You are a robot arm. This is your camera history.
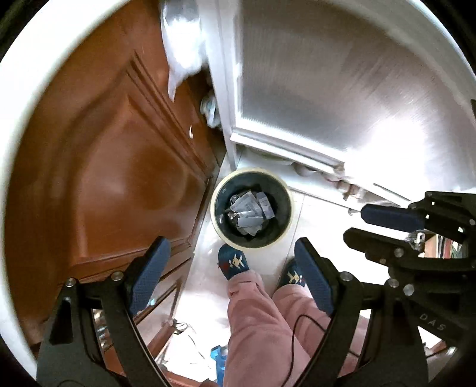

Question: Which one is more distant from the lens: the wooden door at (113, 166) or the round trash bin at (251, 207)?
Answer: round trash bin

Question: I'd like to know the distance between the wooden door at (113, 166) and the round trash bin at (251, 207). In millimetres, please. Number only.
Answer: 536

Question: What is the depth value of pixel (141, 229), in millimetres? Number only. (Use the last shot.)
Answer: 289

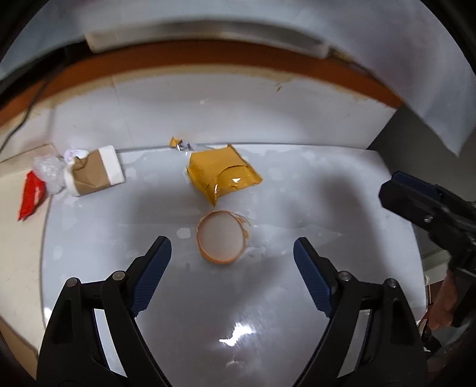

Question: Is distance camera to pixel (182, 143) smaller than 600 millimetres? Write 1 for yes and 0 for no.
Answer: 1

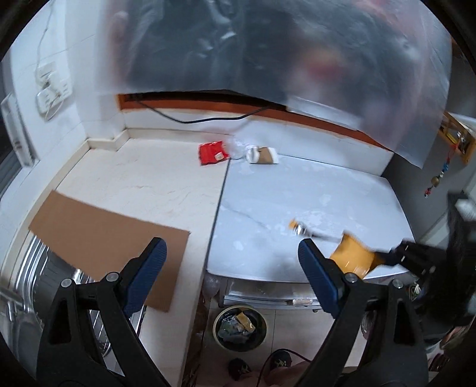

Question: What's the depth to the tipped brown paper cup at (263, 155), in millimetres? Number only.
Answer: 534

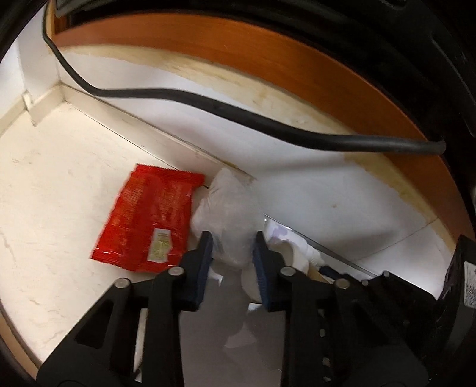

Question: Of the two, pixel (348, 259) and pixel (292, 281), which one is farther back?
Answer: pixel (348, 259)

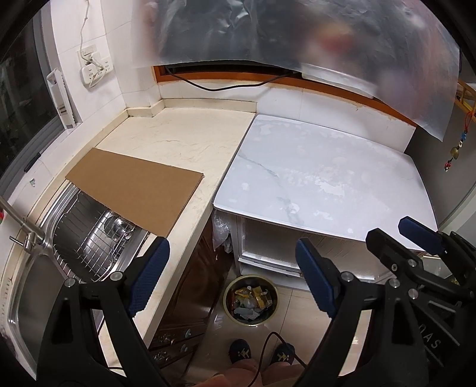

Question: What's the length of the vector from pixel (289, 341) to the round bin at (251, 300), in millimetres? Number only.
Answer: 361

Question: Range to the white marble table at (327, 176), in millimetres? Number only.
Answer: 469

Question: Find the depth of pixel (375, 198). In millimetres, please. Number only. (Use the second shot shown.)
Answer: 270

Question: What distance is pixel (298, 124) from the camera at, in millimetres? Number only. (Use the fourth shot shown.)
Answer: 109

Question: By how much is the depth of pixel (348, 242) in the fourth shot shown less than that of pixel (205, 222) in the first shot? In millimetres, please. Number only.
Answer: 626

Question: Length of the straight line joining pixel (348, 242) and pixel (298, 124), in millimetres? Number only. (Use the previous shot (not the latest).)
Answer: 124

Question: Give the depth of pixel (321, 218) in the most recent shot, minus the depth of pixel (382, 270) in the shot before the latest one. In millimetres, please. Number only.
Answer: 241

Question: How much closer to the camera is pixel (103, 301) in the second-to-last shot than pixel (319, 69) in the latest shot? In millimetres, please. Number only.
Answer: 356

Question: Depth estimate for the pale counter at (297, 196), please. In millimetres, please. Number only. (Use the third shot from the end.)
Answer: 466

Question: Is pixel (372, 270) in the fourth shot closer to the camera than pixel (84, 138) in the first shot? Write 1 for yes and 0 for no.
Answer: 0

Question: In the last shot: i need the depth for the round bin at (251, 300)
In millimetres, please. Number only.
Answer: 827

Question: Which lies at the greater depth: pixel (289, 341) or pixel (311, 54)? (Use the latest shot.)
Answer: pixel (289, 341)

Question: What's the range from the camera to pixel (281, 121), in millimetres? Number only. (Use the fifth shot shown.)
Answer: 619

